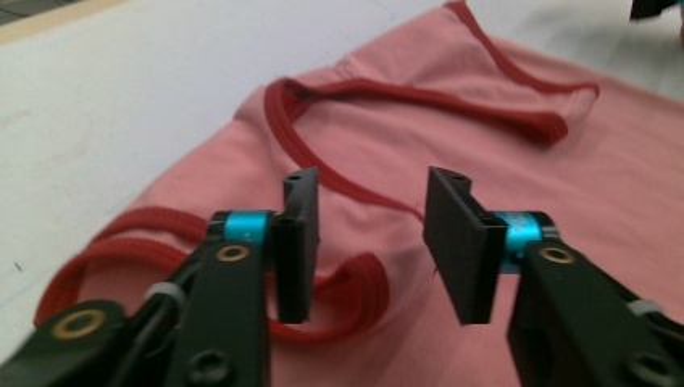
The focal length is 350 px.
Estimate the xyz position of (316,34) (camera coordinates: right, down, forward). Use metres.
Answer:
(-0.021, -0.131, 0.288)

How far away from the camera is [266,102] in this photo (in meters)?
0.191

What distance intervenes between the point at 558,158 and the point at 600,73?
11.2cm

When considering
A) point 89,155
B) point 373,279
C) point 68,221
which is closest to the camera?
point 373,279

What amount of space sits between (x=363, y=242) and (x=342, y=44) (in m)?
0.189

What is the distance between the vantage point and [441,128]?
21.0cm

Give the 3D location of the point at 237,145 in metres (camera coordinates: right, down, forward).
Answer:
(-0.055, -0.025, 0.186)

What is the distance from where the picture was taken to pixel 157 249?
0.120 metres

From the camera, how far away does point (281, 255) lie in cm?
8.2

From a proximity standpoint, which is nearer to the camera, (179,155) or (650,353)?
(650,353)

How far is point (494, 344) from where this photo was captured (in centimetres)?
13.3

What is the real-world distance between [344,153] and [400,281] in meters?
0.089

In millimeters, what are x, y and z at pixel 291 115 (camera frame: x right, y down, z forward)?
(-30, -46, 206)

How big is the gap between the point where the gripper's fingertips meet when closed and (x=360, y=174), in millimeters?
75

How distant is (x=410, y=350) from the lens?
13.0cm

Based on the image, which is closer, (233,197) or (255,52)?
(233,197)

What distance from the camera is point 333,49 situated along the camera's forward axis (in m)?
0.273

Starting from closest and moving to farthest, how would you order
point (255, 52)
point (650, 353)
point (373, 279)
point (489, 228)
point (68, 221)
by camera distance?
point (650, 353)
point (489, 228)
point (373, 279)
point (68, 221)
point (255, 52)

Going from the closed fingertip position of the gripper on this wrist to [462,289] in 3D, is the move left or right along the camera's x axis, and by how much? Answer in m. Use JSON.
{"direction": "right", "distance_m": 0.021}

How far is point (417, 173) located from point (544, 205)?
0.218 ft

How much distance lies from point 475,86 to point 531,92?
0.037 metres

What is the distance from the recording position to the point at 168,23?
28.6cm

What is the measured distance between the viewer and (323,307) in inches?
4.95

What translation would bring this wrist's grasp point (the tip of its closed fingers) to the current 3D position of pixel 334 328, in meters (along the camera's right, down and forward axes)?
(-0.012, 0.041, 0.013)

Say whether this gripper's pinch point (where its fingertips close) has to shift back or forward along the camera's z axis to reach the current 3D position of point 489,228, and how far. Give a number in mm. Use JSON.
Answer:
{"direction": "back", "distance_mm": 36}

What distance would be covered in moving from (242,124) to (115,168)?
6.9 centimetres
